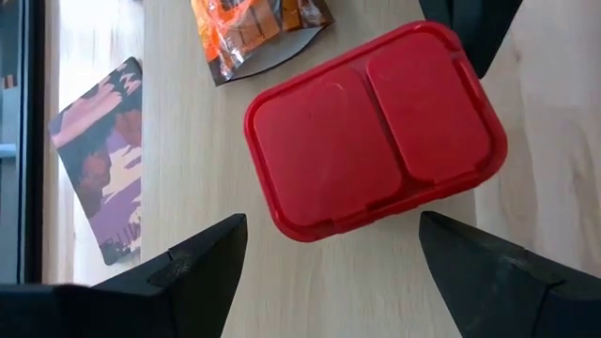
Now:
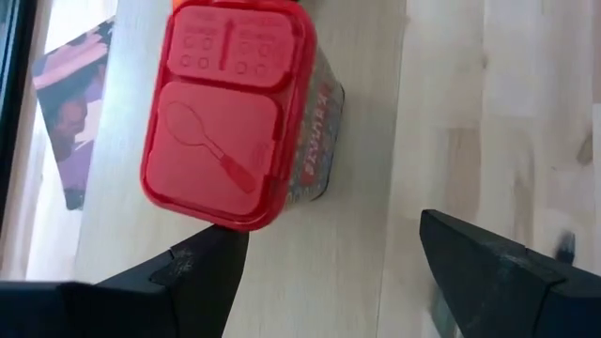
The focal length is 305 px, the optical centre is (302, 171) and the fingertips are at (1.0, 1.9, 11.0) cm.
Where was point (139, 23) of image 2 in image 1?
[170, 81]
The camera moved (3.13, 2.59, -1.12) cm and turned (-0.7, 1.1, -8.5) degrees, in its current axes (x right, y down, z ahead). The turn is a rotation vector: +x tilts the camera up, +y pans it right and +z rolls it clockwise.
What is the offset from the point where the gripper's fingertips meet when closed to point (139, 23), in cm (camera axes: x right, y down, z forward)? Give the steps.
In image 1: (170, 81)
Lens distortion: small
With the camera's turn undone = (170, 81) rotated by (0.7, -1.1, 8.5) degrees = (178, 57)
Disparity in x = 178 - 139 = 39 px
Pixels from centre = 178 - 302 = -124 px
Depth = (focal length * move right - pixels from centre * move ahead) / disparity = (305 * 3.13 - (-124) * (-1.12)) / 39 = (954.65 - 138.88) / 39 = 815.77 / 39 = 20.9 cm
Right of the camera = (x - centre x) * depth / focal length = (139 - 302) * 20.9 / 305 = -11.2 cm
Down from the camera = (y - centre y) * depth / focal length = (23 - 171) * 20.9 / 305 = -10.1 cm
Offset = (right, down, depth) - fingertips = (-11.2, -10.1, 20.9) - (1.0, 1.9, 11.0) = (-12.2, -12.0, 9.9) cm
Between the fingers? no
